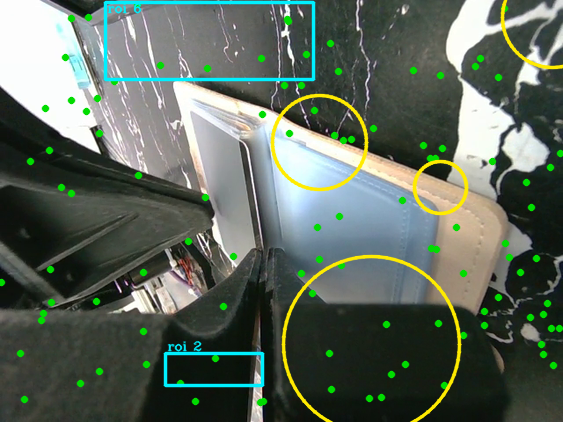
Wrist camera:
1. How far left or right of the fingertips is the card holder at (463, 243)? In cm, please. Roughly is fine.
right by 5 cm
